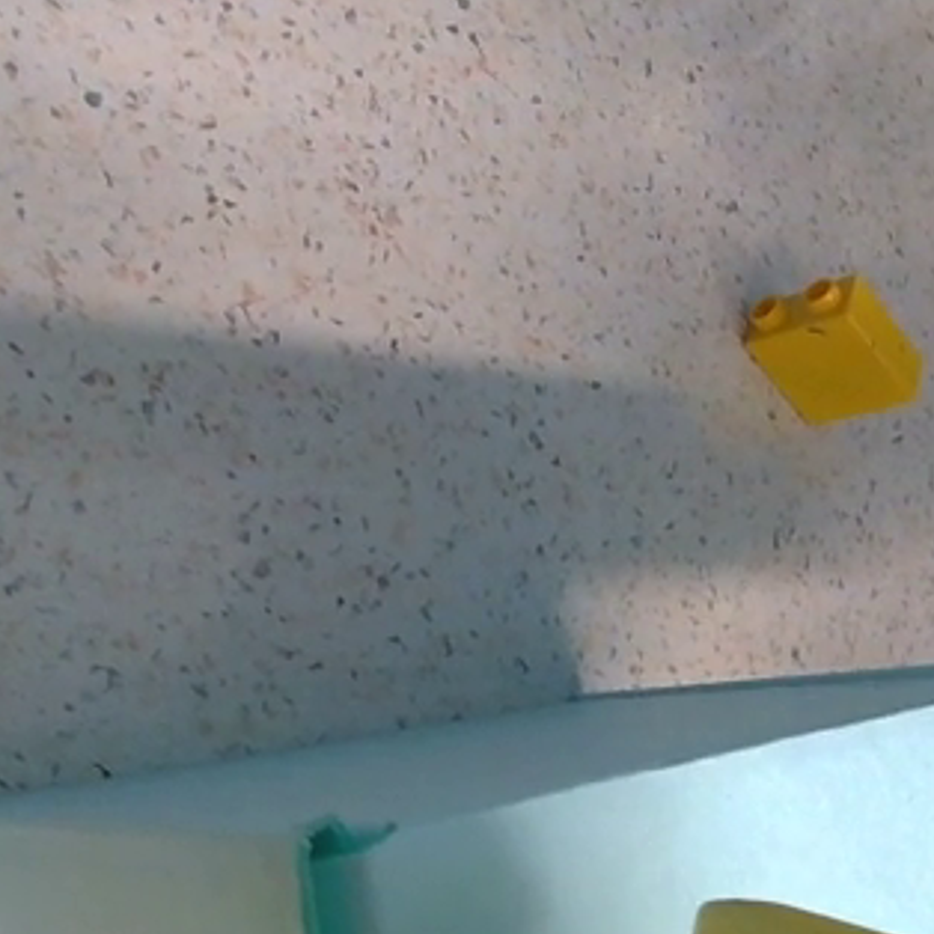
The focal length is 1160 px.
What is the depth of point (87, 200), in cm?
20.3
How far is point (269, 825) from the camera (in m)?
0.104
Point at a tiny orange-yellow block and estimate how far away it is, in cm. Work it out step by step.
Position in the image: (834, 352)
Endpoints: (780, 391), (888, 312)
Size in the image = sqrt((888 - 780)^2 + (391 - 312)^2) = 134 px
True size: about 3.5 cm
Depth = focal length * true size / size in the image = 1160 * 3.5 / 134 = 30.3 cm
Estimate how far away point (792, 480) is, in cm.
33.2
